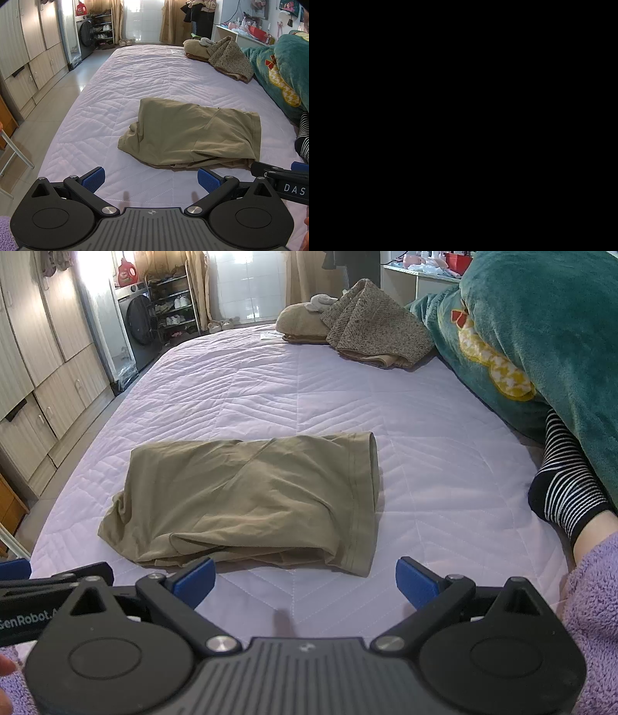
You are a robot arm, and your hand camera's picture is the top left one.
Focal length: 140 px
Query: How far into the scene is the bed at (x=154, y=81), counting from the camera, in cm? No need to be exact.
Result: 46 centimeters
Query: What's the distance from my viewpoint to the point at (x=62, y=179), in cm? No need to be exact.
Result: 24 centimeters
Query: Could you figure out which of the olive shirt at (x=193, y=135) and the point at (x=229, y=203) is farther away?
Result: the olive shirt at (x=193, y=135)
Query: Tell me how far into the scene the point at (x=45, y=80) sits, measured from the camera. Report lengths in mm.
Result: 1287 millimeters
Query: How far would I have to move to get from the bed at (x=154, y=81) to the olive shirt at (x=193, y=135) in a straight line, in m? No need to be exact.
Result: 0.27 meters
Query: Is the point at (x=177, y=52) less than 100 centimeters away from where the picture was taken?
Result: yes
